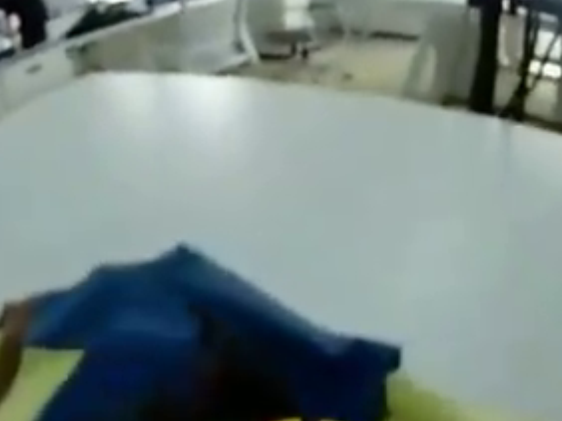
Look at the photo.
depth of pixel (x=355, y=380)
=> 145 mm
Pixel (x=236, y=16) — depth?
=> 2178 mm
Roughly how far is pixel (x=210, y=136) from pixel (x=236, y=16) in the actual scene?
=> 2054 mm
So how far away from us is pixel (x=210, y=136) in this picture?
=> 397 mm
Determine whether pixel (x=88, y=196) is positioned at a distance of less than 130 mm from the camera.
=> No
how much farther is pixel (x=371, y=14) compared to pixel (x=204, y=38)
=> 2053 mm
Estimate the camera's range to pixel (x=178, y=380).
=> 162 mm
What distance is there between pixel (x=204, y=38) and pixel (x=88, y=196)?
=> 2066 mm
